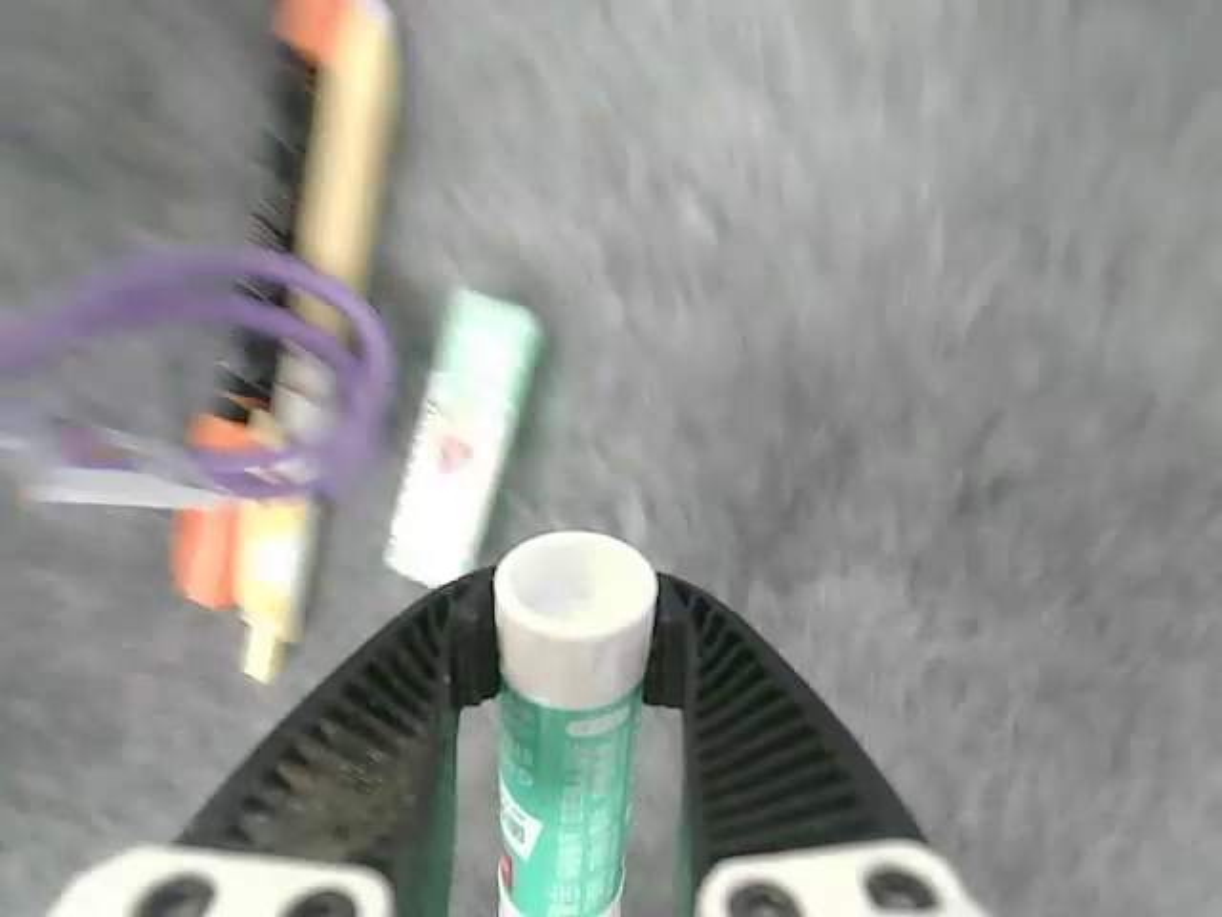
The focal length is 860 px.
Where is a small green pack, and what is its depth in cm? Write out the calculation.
Pixel: (461, 440)
Edges: (415, 429), (509, 453)
Span in the image = sqrt((509 - 415)^2 + (453 - 429)^2) = 97 px
Real span ≈ 2.1 cm
Depth = focal length * real span / span in the image = 860 * 2.1 / 97 = 18.6 cm
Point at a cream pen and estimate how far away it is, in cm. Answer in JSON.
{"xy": [354, 144], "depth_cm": 18.3}
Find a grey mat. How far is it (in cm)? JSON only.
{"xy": [917, 287], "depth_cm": 19.6}
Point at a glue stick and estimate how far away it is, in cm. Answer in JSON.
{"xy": [569, 755], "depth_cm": 12.2}
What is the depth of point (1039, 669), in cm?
20.5
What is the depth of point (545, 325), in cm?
19.6
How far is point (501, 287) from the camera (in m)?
0.195
